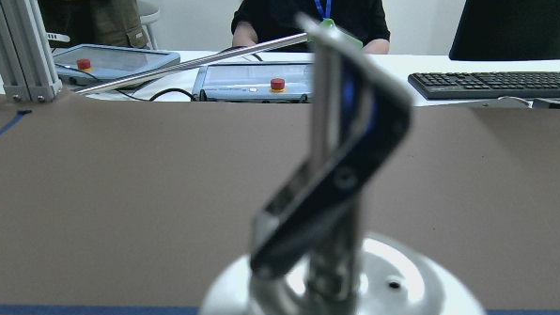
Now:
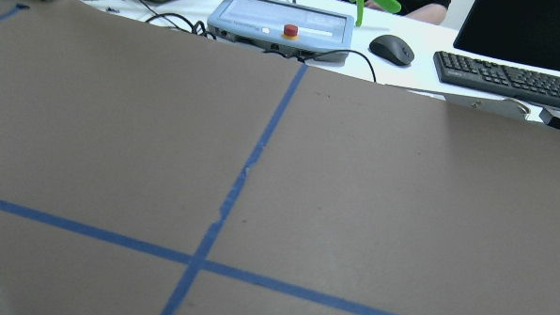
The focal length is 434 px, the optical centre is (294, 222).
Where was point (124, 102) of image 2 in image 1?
[178, 176]
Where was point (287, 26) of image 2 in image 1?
[273, 81]
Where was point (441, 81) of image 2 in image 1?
[426, 98]
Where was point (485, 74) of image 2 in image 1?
[464, 84]
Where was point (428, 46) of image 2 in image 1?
[401, 72]
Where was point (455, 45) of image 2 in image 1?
[450, 57]
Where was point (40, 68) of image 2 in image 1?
[73, 164]
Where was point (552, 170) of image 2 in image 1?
out of view
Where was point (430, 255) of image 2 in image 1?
out of view
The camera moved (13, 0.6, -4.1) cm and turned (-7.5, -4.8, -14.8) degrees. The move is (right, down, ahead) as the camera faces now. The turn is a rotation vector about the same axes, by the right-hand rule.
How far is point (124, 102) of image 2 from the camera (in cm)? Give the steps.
In image 1: (178, 176)
Lens distortion: small
Corrected for the turn = (178, 176) rotated by (7.5, 4.8, 14.8) degrees = (236, 95)
Disparity in x = 236 - 124 = 112 px
Pixels from centre = 236 - 294 = -58 px
Depth = (focal length * move right - pixels from centre * move ahead) / disparity = (434 * 13 - (-58) * (-4.1)) / 112 = (5642 - 237.8) / 112 = 5404.2 / 112 = 48.3 cm
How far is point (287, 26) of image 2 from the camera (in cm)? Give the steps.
In image 1: (273, 81)
Lens distortion: small
Corrected for the turn = (273, 81) rotated by (7.5, 4.8, 14.8) degrees = (355, 19)
Disparity in x = 355 - 287 = 68 px
Pixels from centre = 355 - 294 = 61 px
Depth = (focal length * move right - pixels from centre * move ahead) / disparity = (434 * 13 - 61 * (-4.1)) / 68 = (5642 - (-250.1)) / 68 = 5892.1 / 68 = 86.6 cm
